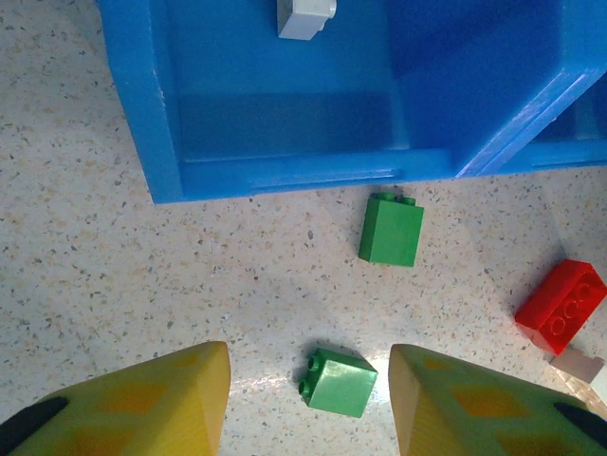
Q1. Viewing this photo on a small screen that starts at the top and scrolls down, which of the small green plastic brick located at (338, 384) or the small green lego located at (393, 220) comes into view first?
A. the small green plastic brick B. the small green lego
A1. B.

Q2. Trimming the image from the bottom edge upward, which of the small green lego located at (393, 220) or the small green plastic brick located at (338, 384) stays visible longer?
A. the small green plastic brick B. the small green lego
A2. B.

